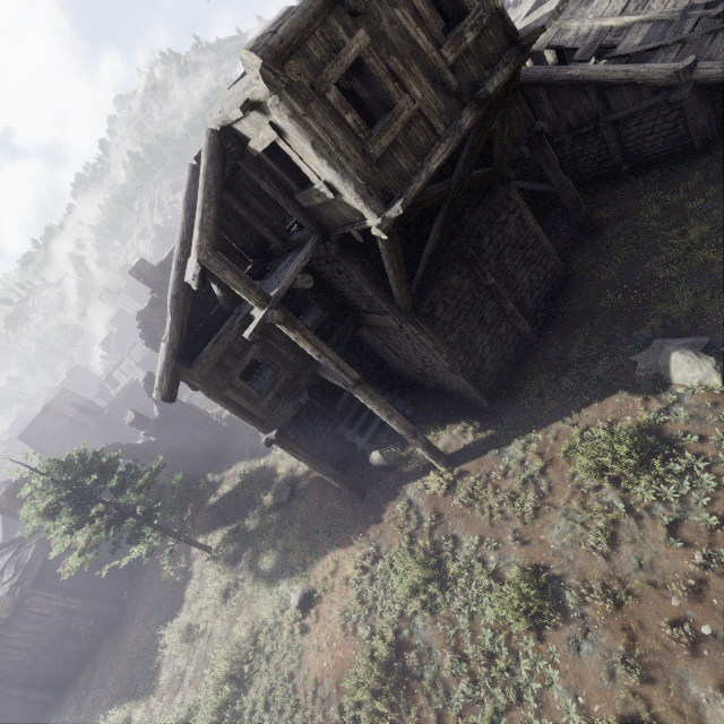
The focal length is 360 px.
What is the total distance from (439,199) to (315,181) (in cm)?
285

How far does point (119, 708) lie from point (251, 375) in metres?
14.3

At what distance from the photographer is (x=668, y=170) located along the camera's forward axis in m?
12.4

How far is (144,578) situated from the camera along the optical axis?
2075 centimetres

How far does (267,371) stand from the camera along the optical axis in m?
14.4

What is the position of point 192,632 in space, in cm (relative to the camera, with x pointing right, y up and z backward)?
(-680, -1089, -1455)

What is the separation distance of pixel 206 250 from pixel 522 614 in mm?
9599

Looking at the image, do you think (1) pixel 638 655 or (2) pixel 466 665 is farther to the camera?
(2) pixel 466 665

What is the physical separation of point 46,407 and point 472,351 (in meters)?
42.2

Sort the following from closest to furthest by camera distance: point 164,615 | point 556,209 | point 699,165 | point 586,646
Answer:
point 586,646, point 699,165, point 556,209, point 164,615

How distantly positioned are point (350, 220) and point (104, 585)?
2555cm

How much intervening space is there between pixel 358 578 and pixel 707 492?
866 centimetres

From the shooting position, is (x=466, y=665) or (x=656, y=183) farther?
(x=656, y=183)

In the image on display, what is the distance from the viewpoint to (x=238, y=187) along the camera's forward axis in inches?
370

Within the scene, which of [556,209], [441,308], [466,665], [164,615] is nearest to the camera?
[466,665]

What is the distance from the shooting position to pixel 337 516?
13.2m

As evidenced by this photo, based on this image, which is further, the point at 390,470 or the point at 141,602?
the point at 141,602

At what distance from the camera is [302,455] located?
11492 millimetres

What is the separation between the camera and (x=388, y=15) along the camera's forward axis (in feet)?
19.4

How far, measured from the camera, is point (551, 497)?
8445 mm

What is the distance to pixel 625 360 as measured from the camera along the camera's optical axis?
8.99 metres

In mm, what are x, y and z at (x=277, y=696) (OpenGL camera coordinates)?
(-2381, -9444, -10227)

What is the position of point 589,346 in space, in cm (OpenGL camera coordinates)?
(634, 42, -1006)
